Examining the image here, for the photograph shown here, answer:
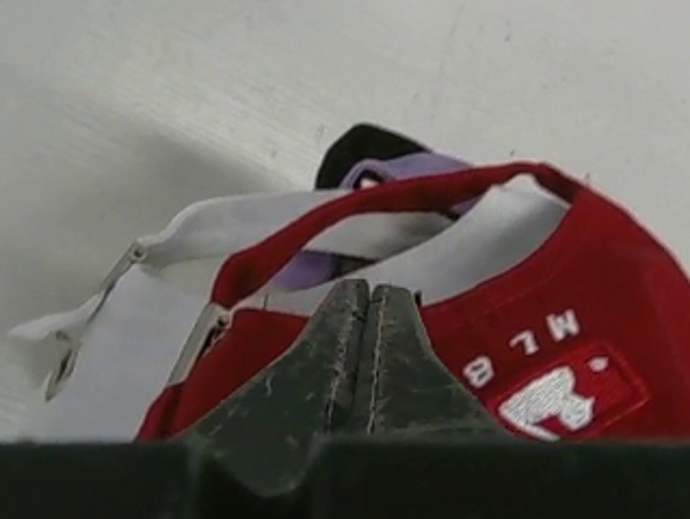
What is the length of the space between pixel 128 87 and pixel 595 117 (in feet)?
0.86

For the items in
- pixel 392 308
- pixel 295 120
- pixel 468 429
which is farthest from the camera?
pixel 295 120

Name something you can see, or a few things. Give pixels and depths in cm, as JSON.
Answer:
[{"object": "white strap", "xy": [130, 299], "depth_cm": 23.4}]

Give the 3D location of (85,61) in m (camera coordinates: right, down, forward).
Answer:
(-0.115, -0.089, 0.382)

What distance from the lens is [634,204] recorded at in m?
0.50

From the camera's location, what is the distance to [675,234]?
20.32 inches

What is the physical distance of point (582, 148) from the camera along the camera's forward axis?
19.07 inches

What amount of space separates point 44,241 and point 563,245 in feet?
0.88

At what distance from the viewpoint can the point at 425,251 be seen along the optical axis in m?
0.20

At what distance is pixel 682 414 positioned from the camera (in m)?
0.17

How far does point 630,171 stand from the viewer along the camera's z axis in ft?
1.63

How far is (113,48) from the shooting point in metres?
0.39

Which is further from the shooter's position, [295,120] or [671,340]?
[295,120]

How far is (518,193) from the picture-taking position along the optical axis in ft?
0.68

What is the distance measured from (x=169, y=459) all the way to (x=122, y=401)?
0.19 meters

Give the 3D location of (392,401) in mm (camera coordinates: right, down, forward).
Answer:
(5, 15, 92)

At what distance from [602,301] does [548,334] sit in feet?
0.05

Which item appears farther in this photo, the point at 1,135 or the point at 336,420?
the point at 1,135
